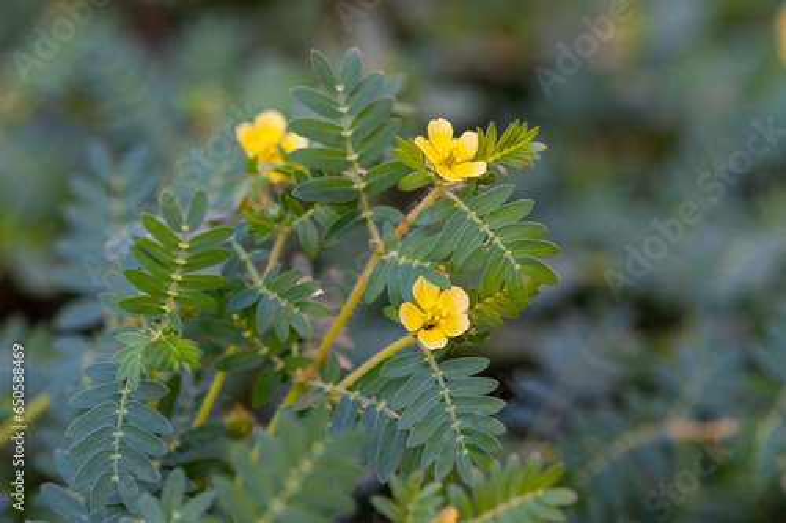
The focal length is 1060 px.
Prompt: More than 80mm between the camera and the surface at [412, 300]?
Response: yes

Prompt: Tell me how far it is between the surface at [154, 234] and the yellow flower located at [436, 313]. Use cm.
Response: They're about 4.9cm apart.

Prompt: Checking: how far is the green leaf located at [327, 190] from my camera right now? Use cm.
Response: Around 18.5cm.

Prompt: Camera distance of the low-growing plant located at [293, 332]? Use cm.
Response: It's roughly 18.9cm from the lens.

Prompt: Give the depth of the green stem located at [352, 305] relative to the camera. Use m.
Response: Somewhere near 0.185m.

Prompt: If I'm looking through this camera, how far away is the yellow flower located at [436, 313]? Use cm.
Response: Estimated at 17.4cm.

